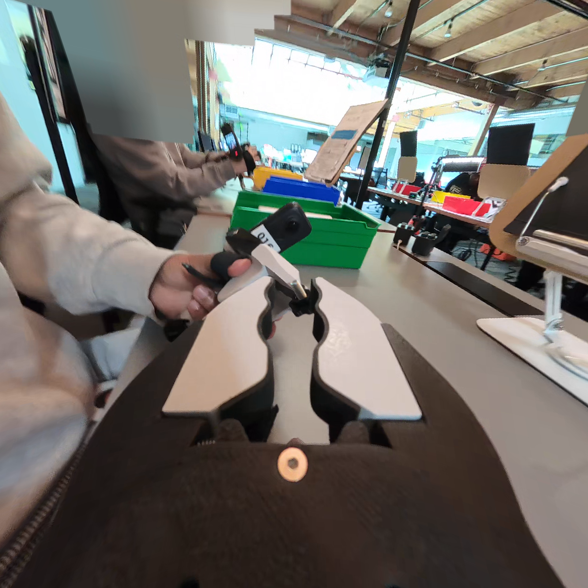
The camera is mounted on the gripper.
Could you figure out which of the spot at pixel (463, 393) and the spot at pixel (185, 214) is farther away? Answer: spot at pixel (185, 214)
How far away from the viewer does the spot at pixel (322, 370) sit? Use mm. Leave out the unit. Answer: 76
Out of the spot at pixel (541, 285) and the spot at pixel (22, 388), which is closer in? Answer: spot at pixel (22, 388)
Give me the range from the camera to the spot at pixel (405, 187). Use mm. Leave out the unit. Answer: 2704
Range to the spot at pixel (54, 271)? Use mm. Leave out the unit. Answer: 256
